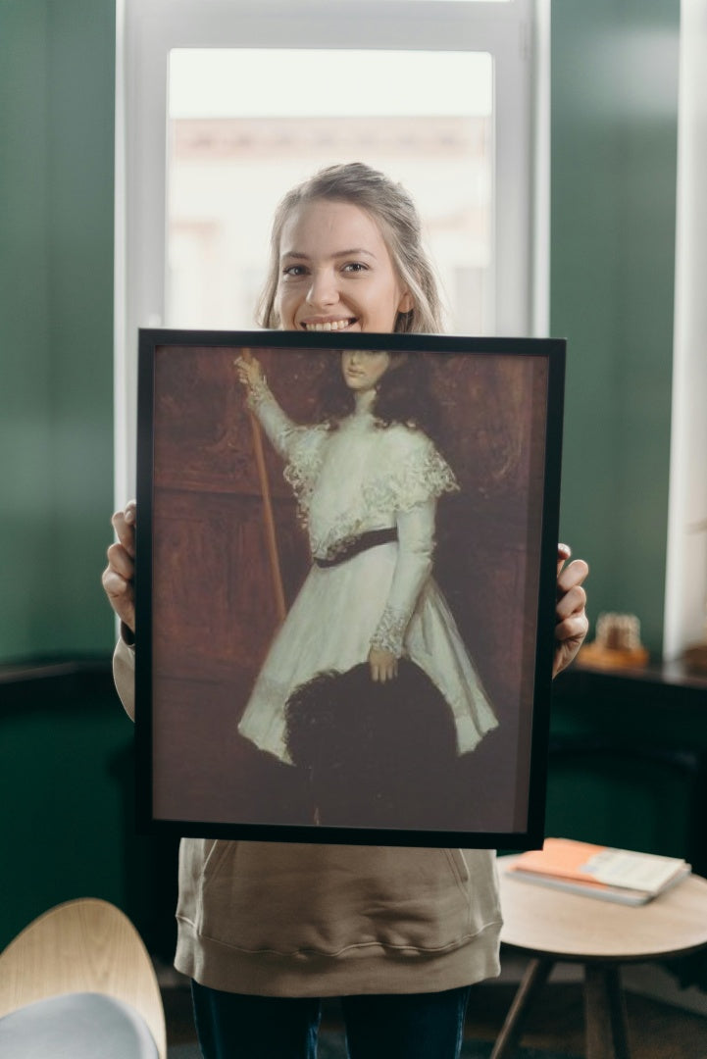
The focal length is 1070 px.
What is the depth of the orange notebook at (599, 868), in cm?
198.7
